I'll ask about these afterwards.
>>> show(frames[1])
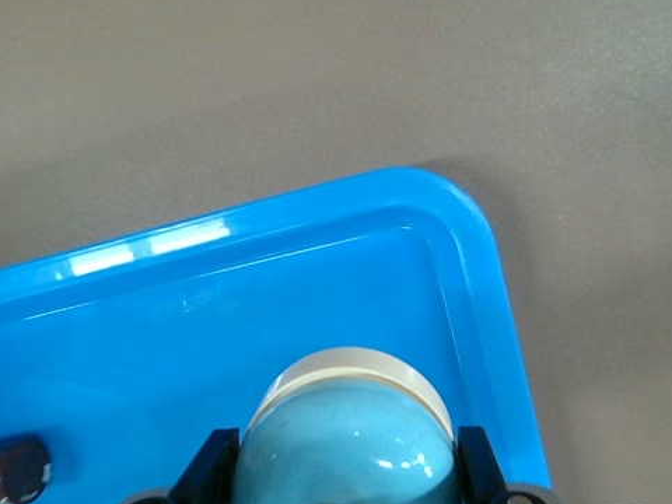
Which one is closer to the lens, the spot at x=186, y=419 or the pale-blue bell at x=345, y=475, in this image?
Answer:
the pale-blue bell at x=345, y=475
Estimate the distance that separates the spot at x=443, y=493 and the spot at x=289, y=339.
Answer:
~126 mm
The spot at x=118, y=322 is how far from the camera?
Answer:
~259 mm
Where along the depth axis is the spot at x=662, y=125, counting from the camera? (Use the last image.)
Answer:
~206 mm
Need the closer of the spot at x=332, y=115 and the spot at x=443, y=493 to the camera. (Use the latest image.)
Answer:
the spot at x=443, y=493
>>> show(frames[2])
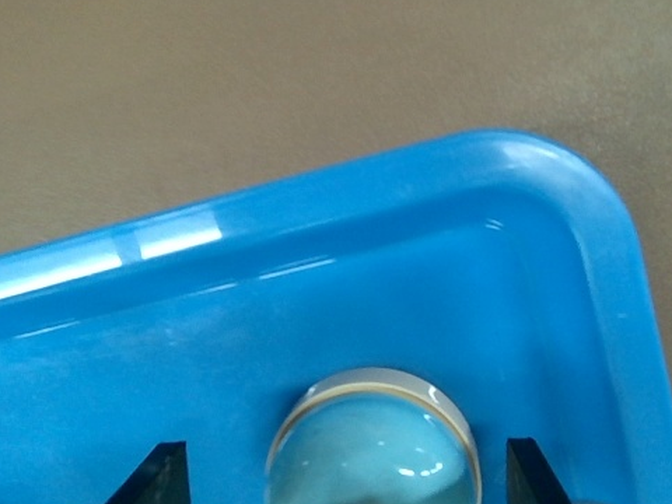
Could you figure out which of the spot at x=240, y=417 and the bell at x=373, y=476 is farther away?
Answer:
the spot at x=240, y=417
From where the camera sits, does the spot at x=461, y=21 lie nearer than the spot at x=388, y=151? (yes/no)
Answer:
no
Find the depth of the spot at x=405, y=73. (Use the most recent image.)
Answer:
~164 mm
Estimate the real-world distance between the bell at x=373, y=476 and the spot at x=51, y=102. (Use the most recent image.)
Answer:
~156 mm
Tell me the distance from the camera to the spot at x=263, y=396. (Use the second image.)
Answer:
~177 mm
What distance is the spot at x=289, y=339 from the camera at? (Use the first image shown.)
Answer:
~244 mm
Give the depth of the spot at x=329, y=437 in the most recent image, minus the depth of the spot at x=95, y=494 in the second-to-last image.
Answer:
-130 mm
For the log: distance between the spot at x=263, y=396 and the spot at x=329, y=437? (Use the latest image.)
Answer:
~40 mm
